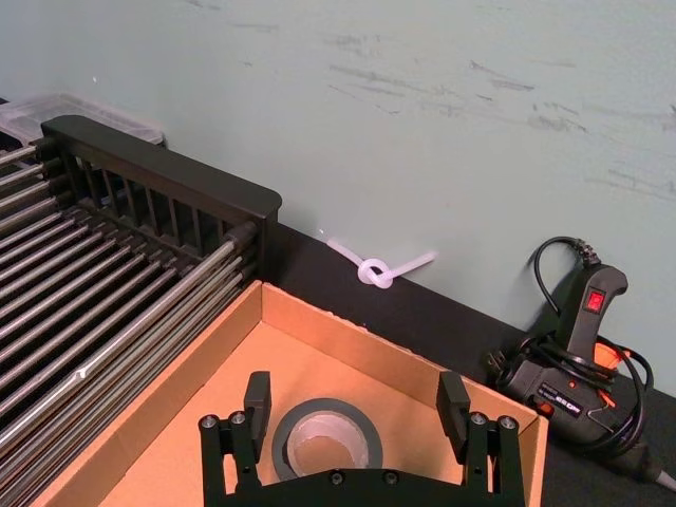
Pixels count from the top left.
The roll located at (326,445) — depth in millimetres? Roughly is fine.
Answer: 251 millimetres
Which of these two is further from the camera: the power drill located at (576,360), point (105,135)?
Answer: Point (105,135)
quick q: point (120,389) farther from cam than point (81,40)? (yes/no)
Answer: No
